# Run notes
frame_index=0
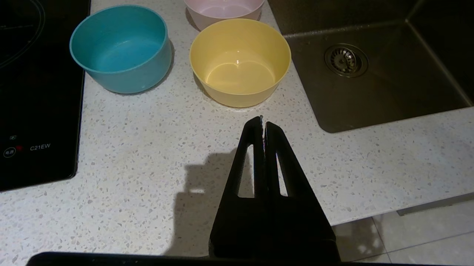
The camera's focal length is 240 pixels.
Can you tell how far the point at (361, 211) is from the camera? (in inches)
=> 10.2
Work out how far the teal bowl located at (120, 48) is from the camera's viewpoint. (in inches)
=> 13.8
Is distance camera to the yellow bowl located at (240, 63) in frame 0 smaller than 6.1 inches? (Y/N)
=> N.
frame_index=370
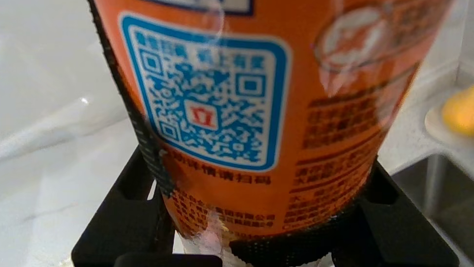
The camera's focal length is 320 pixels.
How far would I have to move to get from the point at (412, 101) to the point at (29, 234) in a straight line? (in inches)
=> 27.2
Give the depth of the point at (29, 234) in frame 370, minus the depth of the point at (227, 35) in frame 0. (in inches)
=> 6.1
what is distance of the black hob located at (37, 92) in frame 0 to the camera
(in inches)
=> 12.5
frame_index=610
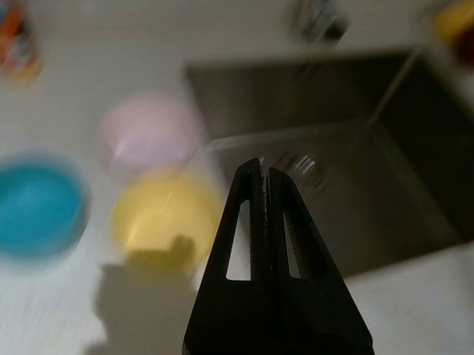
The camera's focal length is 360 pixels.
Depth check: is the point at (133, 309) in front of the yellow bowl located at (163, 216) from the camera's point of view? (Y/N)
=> Y.
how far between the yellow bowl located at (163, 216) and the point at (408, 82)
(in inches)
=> 25.8
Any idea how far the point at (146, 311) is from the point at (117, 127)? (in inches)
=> 9.5
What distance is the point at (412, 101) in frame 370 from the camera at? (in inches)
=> 22.9
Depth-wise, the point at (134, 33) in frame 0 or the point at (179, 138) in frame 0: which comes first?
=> point at (179, 138) in frame 0
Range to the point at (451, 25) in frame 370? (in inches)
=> 20.4
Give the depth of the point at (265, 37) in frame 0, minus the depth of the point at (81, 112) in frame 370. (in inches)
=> -3.1
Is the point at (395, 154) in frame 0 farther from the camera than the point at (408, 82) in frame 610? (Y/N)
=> N.
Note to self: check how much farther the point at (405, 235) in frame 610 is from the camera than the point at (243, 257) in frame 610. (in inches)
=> 12.9
